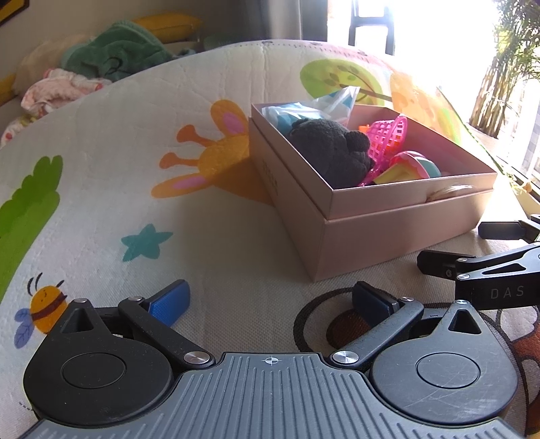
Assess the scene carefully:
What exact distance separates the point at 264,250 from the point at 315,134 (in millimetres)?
95

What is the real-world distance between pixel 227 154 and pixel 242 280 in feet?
0.62

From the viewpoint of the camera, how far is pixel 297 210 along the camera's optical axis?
164 mm

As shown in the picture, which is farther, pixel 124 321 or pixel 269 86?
pixel 269 86

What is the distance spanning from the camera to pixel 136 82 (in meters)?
0.30

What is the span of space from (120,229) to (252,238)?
12.3cm

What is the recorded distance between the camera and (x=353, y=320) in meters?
0.14

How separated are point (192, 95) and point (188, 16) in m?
0.75

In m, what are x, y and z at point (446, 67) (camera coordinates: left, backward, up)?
(-1.591, -1.538, 1.407)

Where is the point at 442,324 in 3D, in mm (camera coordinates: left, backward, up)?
(-58, -66, -34)

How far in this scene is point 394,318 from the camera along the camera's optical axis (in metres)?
0.08

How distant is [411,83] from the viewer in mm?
425

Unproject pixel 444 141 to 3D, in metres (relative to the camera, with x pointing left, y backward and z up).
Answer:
(-0.195, -0.224, 0.092)

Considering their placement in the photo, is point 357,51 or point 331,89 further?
point 357,51

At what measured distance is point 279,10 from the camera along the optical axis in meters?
0.55

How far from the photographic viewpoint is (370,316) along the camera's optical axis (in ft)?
0.37

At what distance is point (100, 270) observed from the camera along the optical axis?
0.16 m

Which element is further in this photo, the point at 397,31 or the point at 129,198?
the point at 397,31

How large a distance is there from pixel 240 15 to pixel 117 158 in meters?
0.81

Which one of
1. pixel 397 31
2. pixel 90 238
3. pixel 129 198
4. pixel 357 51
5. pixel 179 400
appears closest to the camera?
pixel 179 400

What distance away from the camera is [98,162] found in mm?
277

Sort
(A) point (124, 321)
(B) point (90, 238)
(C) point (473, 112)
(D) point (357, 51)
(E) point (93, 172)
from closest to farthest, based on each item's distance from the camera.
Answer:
(A) point (124, 321), (B) point (90, 238), (E) point (93, 172), (D) point (357, 51), (C) point (473, 112)

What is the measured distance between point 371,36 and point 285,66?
2826mm
